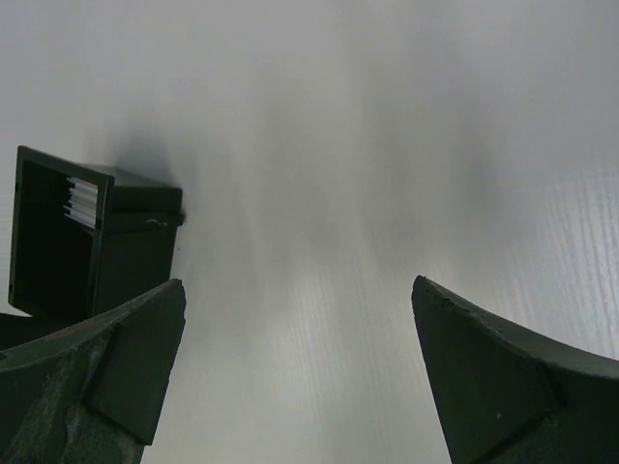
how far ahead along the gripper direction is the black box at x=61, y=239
14.0 centimeters
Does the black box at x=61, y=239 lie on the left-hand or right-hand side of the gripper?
left
